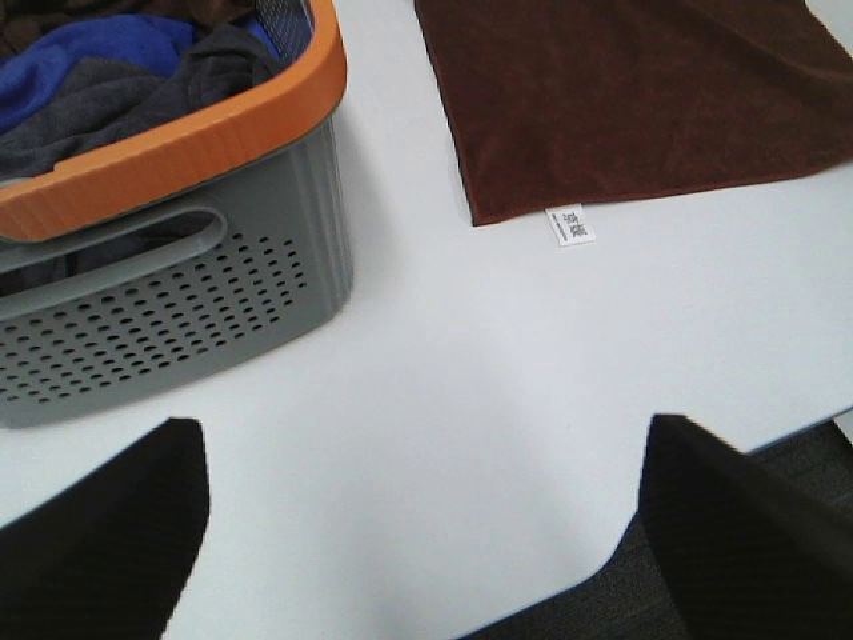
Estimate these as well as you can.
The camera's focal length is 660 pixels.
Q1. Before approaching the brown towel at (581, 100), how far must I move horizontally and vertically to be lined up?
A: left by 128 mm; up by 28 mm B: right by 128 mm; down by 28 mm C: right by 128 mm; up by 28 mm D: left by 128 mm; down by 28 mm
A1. C

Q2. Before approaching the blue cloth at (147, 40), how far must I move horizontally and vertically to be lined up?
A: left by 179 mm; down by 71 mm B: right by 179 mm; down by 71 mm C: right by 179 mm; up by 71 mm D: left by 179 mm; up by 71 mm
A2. D

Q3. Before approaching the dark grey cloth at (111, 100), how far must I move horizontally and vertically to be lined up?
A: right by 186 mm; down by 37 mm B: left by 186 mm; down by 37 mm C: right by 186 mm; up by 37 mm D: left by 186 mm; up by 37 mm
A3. D

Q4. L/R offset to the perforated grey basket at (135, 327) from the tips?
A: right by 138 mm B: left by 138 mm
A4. B

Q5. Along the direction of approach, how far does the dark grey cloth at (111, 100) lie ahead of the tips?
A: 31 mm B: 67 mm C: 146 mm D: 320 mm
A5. D

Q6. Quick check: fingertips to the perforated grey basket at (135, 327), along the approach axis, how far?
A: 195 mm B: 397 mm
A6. A

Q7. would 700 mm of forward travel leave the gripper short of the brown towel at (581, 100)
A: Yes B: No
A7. B

